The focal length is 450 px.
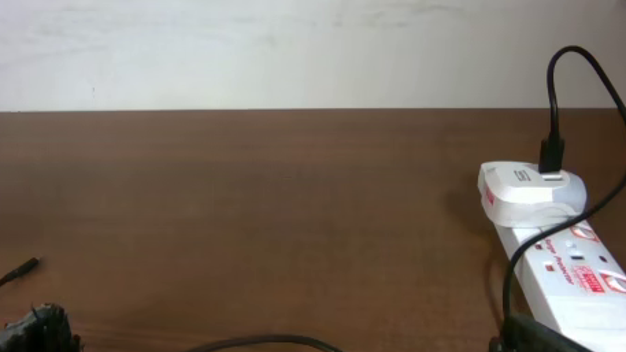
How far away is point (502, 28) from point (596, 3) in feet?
0.350

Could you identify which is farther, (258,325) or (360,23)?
(360,23)

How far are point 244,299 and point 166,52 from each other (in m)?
0.399

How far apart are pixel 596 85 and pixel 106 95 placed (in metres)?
0.671

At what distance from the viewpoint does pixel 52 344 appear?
8.4 cm

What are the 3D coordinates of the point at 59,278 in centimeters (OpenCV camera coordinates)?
(-20.5, 8.3, 34.8)

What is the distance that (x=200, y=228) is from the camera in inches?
15.77

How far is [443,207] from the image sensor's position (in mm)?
421

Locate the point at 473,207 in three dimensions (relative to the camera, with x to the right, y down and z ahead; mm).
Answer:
(148, 29, 420)

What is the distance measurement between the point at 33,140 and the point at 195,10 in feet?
0.899

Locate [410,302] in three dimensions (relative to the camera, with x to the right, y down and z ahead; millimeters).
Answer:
(69, 90, 325)

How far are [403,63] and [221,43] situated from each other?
9.53 inches

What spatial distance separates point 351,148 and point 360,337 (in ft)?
0.871

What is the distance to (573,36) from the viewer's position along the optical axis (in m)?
0.562

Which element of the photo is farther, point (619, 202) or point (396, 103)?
point (396, 103)

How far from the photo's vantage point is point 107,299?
328 millimetres

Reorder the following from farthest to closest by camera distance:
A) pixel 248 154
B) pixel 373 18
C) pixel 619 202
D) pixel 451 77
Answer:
1. pixel 451 77
2. pixel 373 18
3. pixel 248 154
4. pixel 619 202

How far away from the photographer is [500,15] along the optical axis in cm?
55.1

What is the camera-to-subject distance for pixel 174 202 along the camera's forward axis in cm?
43.9

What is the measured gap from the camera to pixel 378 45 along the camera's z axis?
22.68 inches

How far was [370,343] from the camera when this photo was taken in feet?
0.968

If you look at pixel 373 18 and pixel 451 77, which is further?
pixel 451 77

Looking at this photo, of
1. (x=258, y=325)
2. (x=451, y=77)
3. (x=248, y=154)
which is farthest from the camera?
(x=451, y=77)
